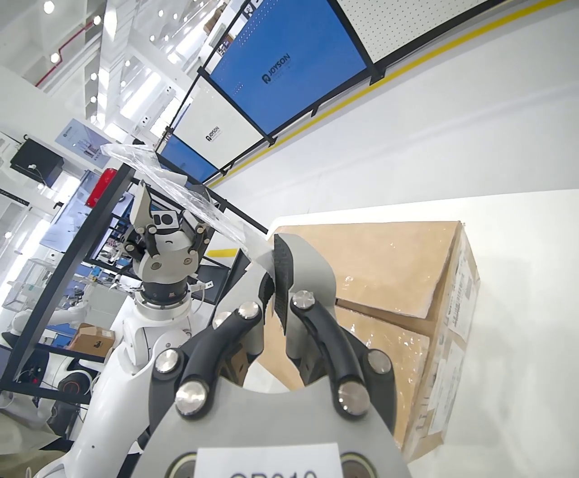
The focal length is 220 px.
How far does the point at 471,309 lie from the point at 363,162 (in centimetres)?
143.3

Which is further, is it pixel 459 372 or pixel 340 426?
pixel 459 372

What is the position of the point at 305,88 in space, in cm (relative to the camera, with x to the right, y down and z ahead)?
(27.7, -163.1, 221.8)

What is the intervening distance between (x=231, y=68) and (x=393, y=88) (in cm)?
168.6

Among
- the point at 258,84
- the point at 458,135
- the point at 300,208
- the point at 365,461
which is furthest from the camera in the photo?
the point at 258,84

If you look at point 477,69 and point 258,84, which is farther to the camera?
point 258,84

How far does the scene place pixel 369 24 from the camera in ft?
5.044

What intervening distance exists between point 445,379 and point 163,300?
1.150 feet

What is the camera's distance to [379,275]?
0.238 m

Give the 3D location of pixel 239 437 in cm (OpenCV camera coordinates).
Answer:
(-1.1, 5.5, 6.2)

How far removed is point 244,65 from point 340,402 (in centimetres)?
287.7

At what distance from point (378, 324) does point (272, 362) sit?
15.7 centimetres

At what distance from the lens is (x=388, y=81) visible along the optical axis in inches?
68.57

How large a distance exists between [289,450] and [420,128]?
1.672 m

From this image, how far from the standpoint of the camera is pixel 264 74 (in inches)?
86.86

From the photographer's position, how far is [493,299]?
0.939 ft

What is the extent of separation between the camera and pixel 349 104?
6.647 feet

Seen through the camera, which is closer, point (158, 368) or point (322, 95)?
point (158, 368)

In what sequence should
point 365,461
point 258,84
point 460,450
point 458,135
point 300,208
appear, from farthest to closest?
point 258,84, point 300,208, point 458,135, point 460,450, point 365,461

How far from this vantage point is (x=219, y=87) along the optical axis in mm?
2494

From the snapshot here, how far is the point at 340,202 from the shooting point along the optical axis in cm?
150.0

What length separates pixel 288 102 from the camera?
96.02 inches

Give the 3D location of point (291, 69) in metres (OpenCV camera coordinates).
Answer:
(0.119, -1.735, 2.081)
